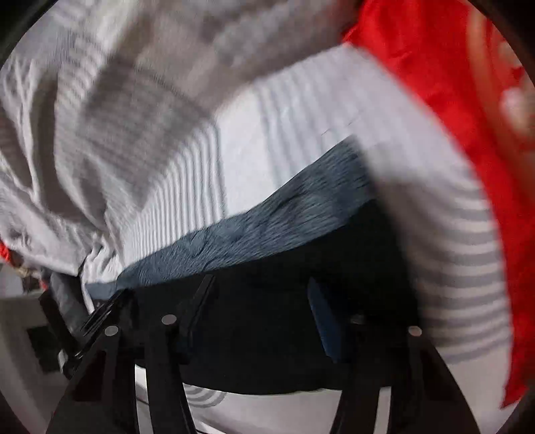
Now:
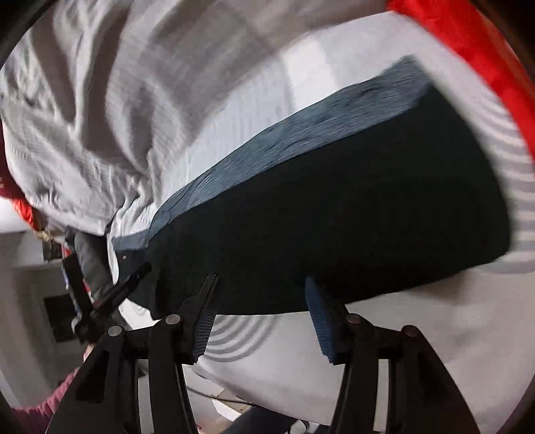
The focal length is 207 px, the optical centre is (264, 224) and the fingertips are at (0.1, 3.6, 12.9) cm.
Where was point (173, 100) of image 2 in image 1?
[115, 173]
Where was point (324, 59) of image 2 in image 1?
[259, 125]
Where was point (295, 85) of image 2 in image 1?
[227, 164]
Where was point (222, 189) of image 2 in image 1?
[163, 280]
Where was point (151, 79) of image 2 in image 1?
[91, 152]
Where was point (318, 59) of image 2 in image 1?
[252, 125]
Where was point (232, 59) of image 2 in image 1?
[164, 129]
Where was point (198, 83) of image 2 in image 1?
[136, 155]
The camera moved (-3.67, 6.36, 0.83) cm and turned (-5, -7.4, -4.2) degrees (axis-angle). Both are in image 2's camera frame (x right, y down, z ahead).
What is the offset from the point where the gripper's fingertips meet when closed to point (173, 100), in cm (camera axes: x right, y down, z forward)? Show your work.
In image 1: (115, 173)
Lens distortion: too large to triangulate
Depth by eye ≈ 21.3 cm
Right of the camera ≈ -11.8 cm
Down from the camera ≈ -16.1 cm
From the fingertips = (right, down, depth) - fingertips = (-11.8, -16.1, 21.3) - (0.1, 3.6, 12.9) = (-11.9, -19.7, 8.4) cm
Between the fingers? no
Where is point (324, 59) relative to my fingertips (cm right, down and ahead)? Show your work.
In image 1: (259, 125)
Lens distortion: too large to triangulate
Depth by eye ≈ 15.0 cm
Right of the camera ≈ 6.0 cm
Down from the camera ≈ -16.4 cm
From the fingertips = (right, down, depth) - fingertips = (6.0, -16.4, 15.0) - (0.1, 3.6, 12.9) = (5.9, -20.0, 2.1) cm
Between the fingers? no
